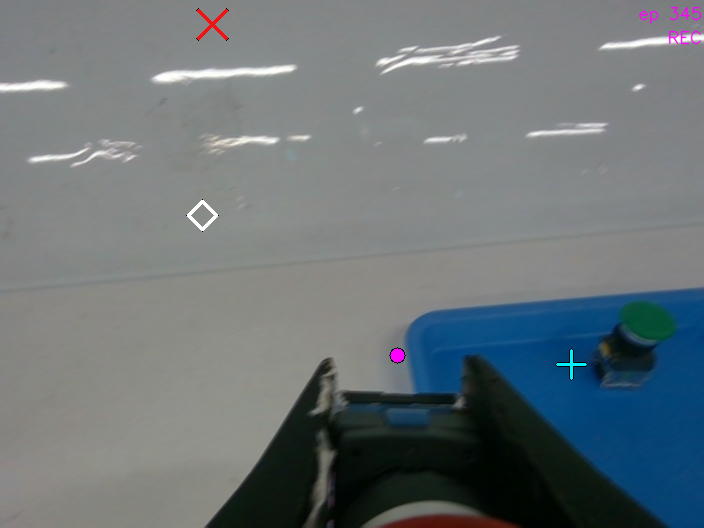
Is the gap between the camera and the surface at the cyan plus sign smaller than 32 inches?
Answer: Yes.
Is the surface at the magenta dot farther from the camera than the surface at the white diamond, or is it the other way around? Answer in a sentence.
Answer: Of the two, the surface at the magenta dot and the surface at the white diamond, the farther is the surface at the white diamond.
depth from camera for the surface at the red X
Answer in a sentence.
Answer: In camera coordinates, the surface at the red X has a depth of 17.3 inches.
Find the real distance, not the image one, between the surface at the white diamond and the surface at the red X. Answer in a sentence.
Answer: The real-world distance between the surface at the white diamond and the surface at the red X is approximately 7.9 inches.
